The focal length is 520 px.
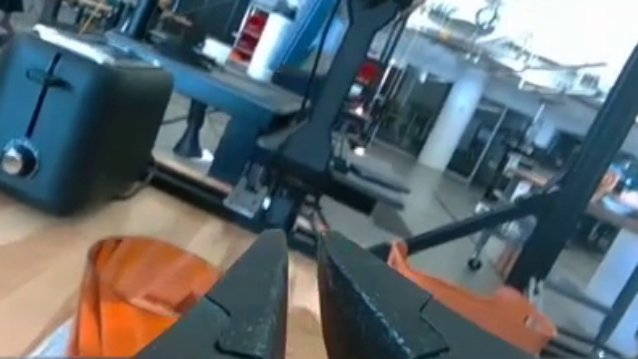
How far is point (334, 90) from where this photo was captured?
2.367 ft

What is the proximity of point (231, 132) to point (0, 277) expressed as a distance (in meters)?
0.785

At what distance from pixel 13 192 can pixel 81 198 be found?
0.224 ft

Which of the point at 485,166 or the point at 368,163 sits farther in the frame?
the point at 485,166

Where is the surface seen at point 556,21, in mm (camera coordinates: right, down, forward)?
(1982, -1336, 4600)

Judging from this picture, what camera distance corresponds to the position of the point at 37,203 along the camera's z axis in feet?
1.684

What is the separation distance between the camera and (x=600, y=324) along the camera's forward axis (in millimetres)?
3872

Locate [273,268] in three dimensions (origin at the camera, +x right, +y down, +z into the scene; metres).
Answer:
(-0.008, 0.014, 0.085)

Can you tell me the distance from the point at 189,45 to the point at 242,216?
67.9 centimetres

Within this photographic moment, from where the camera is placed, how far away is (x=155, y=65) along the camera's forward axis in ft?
2.117

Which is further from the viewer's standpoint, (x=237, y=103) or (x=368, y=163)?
(x=368, y=163)

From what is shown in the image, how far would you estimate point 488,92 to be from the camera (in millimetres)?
4754

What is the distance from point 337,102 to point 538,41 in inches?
175.37

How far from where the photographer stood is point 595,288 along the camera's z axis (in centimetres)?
412.4

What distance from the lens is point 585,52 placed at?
4604 mm

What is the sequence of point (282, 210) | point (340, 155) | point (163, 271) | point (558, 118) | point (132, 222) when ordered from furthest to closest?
point (558, 118)
point (340, 155)
point (282, 210)
point (132, 222)
point (163, 271)

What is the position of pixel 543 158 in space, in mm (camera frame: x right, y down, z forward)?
(1924, -188, 4771)

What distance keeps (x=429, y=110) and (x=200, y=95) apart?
392.8 cm

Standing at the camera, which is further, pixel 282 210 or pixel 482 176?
pixel 482 176

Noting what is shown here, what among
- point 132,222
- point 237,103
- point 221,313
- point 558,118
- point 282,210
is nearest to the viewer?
point 221,313

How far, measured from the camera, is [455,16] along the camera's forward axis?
471.3cm

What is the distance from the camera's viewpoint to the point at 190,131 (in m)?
3.858

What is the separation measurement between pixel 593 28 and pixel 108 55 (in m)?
4.867
